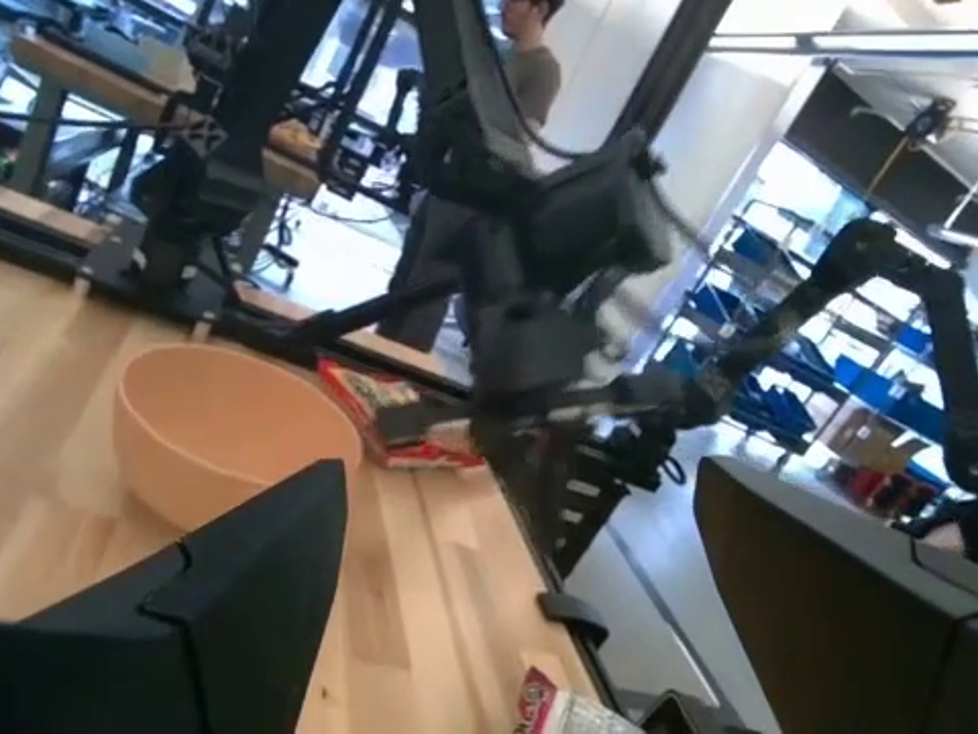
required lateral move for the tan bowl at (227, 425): left
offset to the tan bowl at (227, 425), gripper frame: left 18.1 cm; down 13.3 cm; forward 31.8 cm
